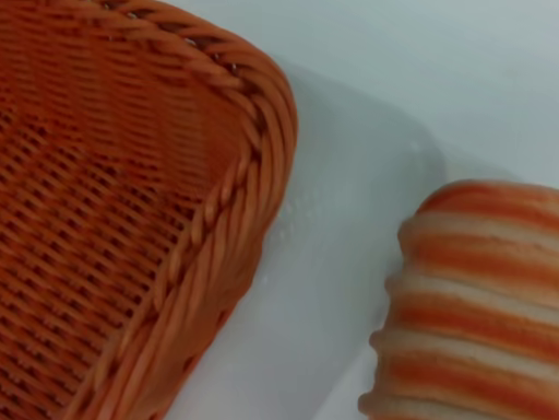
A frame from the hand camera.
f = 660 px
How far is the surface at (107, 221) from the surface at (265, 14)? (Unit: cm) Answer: 11.8 centimetres
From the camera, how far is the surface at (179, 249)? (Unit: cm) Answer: 16.2 centimetres
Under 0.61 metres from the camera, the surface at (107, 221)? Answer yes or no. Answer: Yes
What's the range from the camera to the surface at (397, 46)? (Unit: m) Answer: 0.279 metres
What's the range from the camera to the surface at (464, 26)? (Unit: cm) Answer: 27.5 centimetres
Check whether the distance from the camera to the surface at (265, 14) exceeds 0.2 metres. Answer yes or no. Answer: Yes
